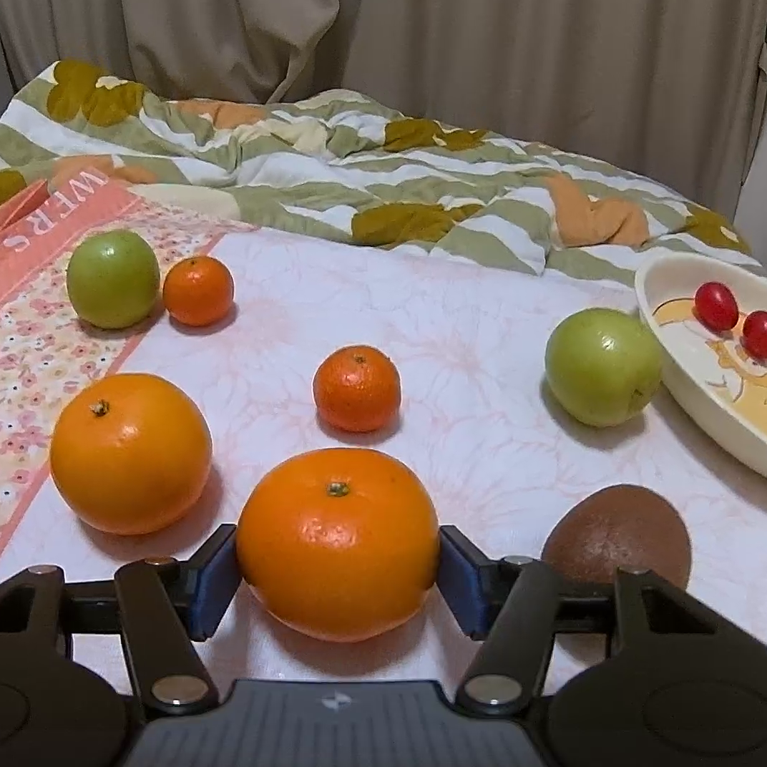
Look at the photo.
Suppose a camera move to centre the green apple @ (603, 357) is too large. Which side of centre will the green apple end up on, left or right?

Left

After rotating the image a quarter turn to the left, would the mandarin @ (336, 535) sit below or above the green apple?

Below

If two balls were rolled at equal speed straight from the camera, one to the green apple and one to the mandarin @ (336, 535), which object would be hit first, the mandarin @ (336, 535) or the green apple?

The mandarin

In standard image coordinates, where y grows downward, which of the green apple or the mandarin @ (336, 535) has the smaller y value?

The green apple

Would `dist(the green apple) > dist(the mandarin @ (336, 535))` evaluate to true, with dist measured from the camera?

Yes

